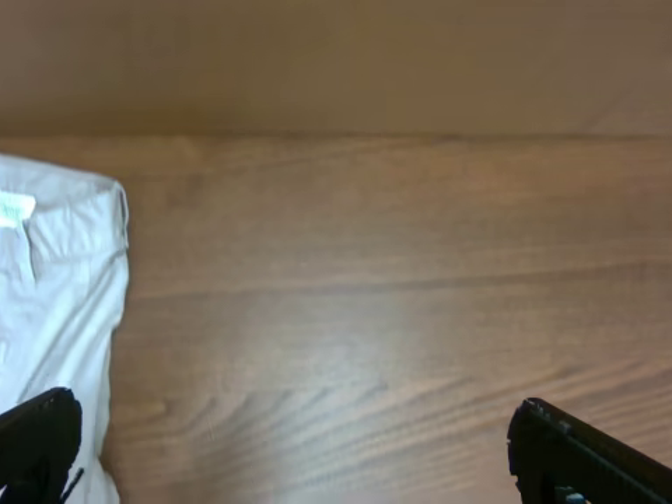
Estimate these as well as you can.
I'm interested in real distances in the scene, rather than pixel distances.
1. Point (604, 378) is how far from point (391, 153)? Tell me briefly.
Taking depth into account, point (391, 153) and point (604, 378) are 30.0cm apart.
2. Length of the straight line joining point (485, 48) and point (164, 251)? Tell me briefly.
distance from point (485, 48) to point (164, 251) is roughly 32.3cm
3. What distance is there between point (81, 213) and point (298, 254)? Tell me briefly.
The straight-line distance between point (81, 213) and point (298, 254) is 18.8cm.
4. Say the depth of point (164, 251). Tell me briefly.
The distance from the camera to point (164, 251) is 40.1cm.
